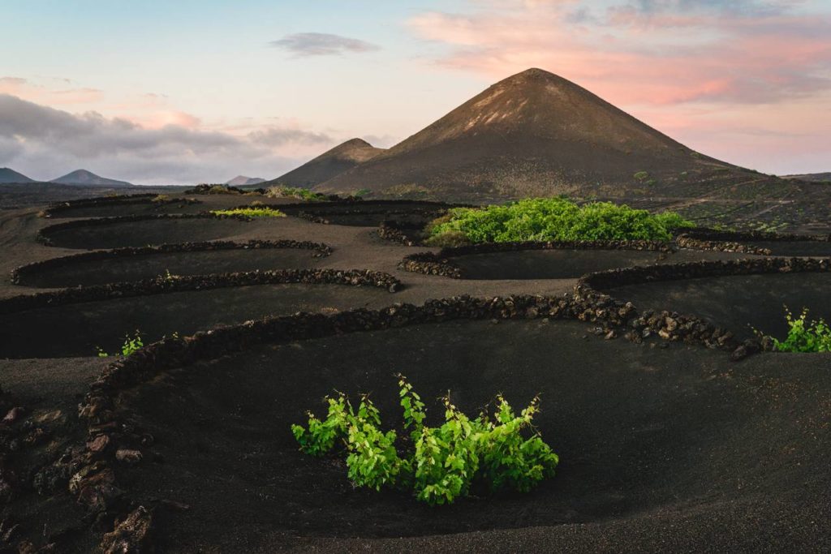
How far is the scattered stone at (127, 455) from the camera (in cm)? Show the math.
Edge pixels: (115, 455), (142, 456)
True span ~ 27.8 cm
Apparent span = sqrt((142 - 115)**2 + (456 - 455)**2) = 27 px
Focal length ~ 710 px
Distance = focal length * true span / apparent span = 710 * 27.8 / 27 = 731.0 cm
